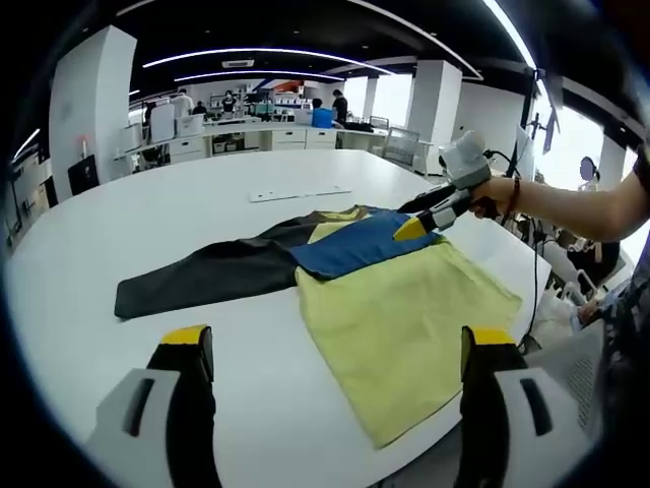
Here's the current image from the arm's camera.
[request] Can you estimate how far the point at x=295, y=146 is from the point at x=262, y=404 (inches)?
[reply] Just about 99.0in.
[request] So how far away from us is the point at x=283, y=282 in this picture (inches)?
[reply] That's 11.8in.
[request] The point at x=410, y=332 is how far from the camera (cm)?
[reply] It's roughly 24.9cm from the lens.
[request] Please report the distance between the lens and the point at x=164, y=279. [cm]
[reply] I'd say 26.2cm.
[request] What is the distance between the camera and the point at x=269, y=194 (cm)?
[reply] I'd estimate 55.7cm.
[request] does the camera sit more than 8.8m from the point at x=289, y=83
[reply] no
